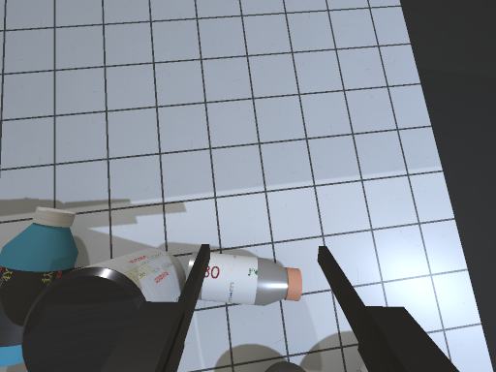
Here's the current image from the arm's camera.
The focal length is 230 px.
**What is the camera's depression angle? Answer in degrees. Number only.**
81

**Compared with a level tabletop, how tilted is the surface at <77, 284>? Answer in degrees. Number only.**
0

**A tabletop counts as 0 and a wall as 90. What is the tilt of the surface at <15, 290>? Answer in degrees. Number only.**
18

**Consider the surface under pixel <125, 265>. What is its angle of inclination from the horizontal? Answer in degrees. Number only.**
90

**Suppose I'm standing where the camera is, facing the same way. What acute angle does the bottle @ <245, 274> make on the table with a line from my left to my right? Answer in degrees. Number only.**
6

